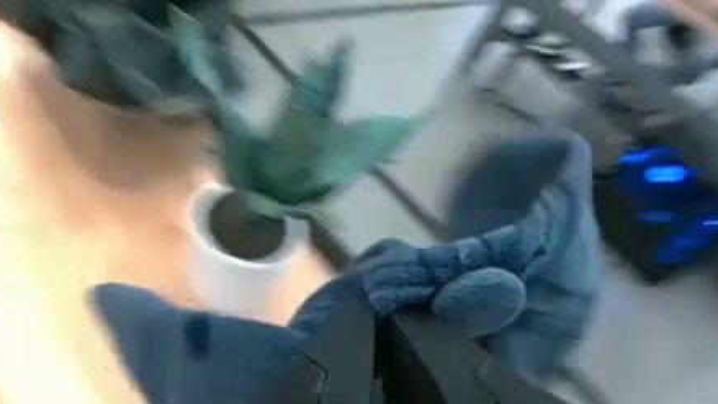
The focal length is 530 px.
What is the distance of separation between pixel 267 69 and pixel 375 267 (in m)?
2.268

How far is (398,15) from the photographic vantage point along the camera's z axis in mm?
3074

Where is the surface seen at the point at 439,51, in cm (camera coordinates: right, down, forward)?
(43.1, -82.0, 296.3)

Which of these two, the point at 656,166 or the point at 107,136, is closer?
the point at 107,136

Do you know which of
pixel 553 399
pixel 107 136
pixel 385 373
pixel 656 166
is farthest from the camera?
pixel 656 166

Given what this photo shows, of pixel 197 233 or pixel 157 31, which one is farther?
pixel 157 31

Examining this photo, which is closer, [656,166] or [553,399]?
[553,399]

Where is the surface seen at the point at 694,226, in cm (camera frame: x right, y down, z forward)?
(130.1, 9.8, 215.1)

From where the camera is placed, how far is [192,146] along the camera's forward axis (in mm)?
575

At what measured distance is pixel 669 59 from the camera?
8.728 feet

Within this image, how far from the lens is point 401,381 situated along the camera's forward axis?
3.20 inches

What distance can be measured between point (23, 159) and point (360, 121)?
1.101 ft

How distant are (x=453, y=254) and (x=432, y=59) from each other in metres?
2.893

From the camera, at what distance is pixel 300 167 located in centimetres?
36.5

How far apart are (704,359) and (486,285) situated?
94.71 inches

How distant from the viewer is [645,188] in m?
2.236

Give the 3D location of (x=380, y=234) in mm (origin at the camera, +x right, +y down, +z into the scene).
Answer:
(70, 115, 1857)

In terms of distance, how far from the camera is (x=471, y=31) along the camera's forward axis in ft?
10.803

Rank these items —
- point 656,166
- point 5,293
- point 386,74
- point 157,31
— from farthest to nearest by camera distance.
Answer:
point 386,74 > point 656,166 > point 157,31 > point 5,293

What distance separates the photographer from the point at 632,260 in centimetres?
231.4

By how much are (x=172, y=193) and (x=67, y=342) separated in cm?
18.3

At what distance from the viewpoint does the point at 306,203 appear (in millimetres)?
388

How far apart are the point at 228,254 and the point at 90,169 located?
0.193 m
